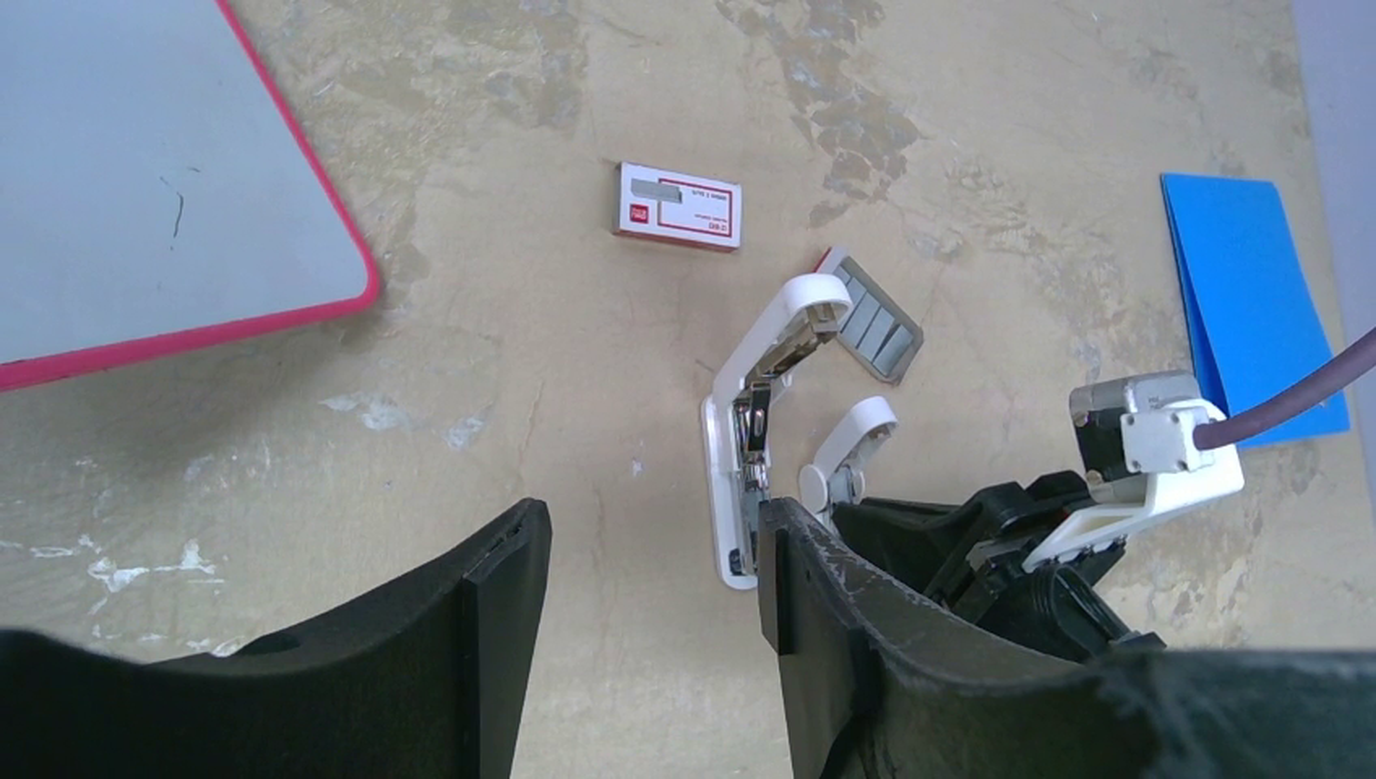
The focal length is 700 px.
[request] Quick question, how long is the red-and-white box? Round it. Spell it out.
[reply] three inches
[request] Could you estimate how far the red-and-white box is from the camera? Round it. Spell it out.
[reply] fifteen inches
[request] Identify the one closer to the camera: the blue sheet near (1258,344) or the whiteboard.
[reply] the whiteboard
